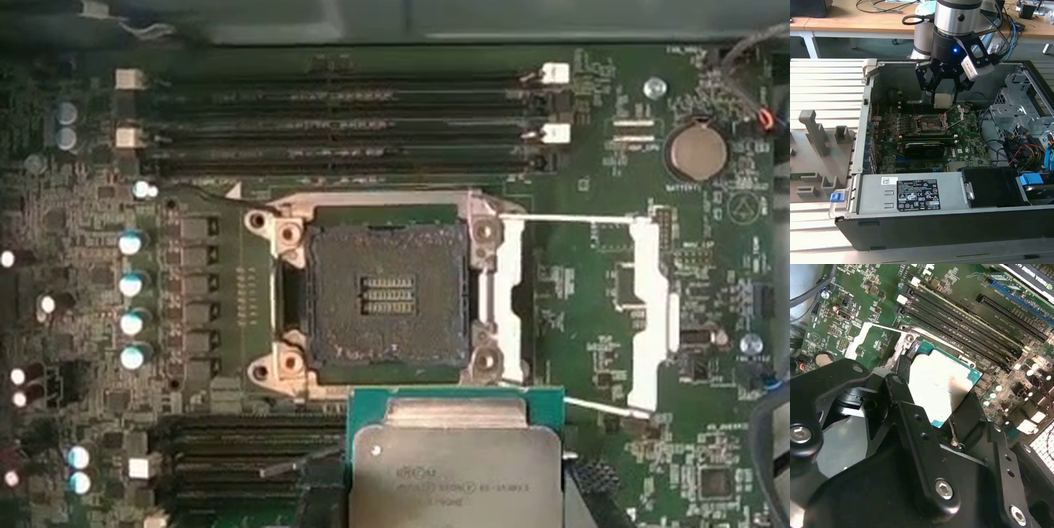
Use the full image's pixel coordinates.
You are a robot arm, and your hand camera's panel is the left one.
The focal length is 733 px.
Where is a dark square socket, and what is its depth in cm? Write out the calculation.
Location: (381, 293)
Endpoints: (309, 296), (468, 296)
Size in the image = 468 - 309 = 159 px
True size ≈ 5.8 cm
Distance = focal length × true size / size in the image = 733 × 5.8 / 159 = 26.7 cm
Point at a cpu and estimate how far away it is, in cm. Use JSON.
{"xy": [454, 516], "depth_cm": 14.4}
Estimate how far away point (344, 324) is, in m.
0.270
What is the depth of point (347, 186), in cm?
27.1
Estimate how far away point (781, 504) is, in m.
0.266
